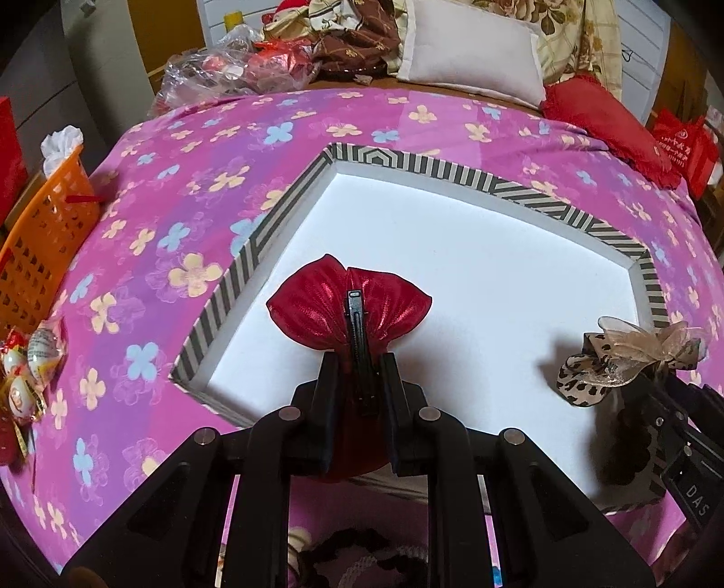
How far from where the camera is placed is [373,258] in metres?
0.197

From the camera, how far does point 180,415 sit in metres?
0.144

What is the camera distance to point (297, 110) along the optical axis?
1.195 ft

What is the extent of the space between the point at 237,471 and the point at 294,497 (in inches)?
3.26

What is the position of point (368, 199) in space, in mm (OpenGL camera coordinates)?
(8, 83, -229)

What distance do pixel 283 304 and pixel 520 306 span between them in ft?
0.512

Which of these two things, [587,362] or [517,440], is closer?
[517,440]

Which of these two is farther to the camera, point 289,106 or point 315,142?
point 289,106

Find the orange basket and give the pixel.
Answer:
(41, 244)

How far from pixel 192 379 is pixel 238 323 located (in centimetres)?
4.9

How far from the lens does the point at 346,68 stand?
0.506 metres

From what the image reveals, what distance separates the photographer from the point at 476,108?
1.123 feet

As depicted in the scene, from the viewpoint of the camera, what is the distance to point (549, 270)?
0.614ft

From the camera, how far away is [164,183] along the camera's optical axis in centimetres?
28.3

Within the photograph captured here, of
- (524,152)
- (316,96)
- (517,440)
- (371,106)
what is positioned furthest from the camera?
(316,96)

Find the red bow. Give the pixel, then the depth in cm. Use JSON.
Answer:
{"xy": [347, 310], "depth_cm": 12.3}

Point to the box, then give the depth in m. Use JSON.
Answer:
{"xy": [290, 213], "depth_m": 0.197}

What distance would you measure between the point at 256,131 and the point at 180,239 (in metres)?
0.213

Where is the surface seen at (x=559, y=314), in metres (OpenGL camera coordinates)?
(0.149, -0.013, -0.168)

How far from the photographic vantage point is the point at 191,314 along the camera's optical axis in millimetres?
183
